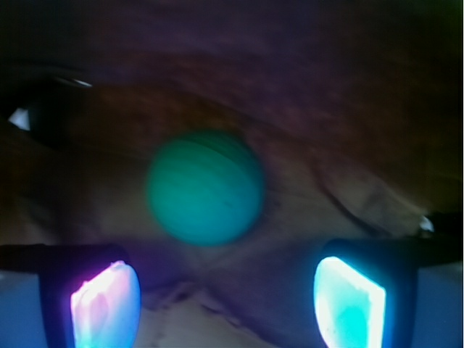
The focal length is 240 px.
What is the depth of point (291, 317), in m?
0.09
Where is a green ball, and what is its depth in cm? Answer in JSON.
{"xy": [206, 177], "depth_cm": 7.4}
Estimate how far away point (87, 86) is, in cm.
9.3
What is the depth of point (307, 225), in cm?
9.8
